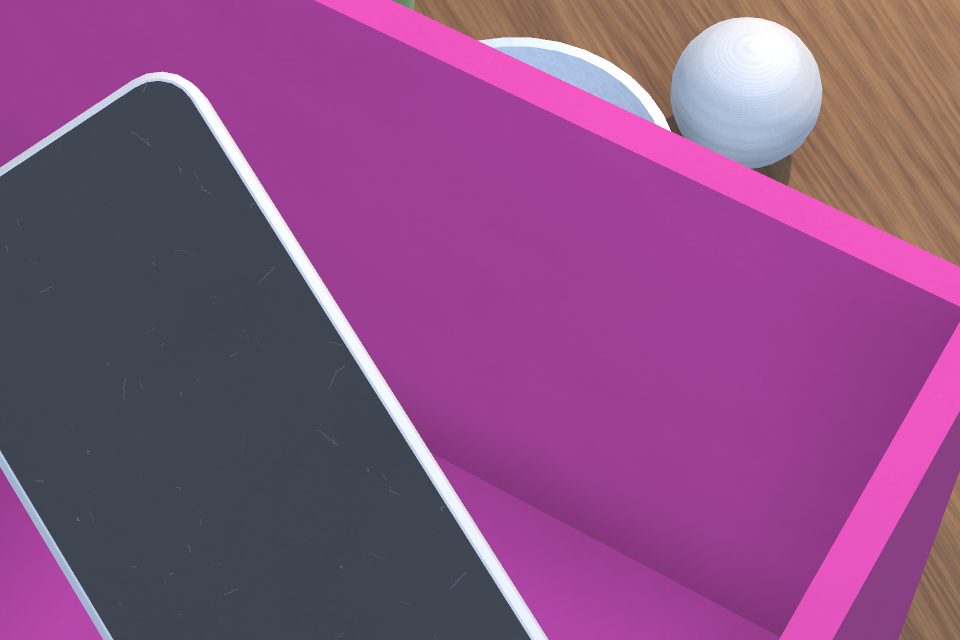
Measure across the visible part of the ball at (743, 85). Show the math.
Physical size ≈ 3.9 cm
Edge pixels: (680, 56), (815, 120)
Size in pixels = √((815 - 680)² + (120 - 56)²) = 149 px
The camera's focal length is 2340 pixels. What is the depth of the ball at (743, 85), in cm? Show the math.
Distance from the camera = focal length · physical size / size in pixels = 2340 · 3.9 / 149 = 61.2 cm
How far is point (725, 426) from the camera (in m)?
0.487
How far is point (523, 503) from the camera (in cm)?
57.3
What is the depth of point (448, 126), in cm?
45.2
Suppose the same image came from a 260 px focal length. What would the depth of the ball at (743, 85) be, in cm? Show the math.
Distance from the camera = focal length · physical size / size in pixels = 260 · 3.9 / 149 = 6.8 cm
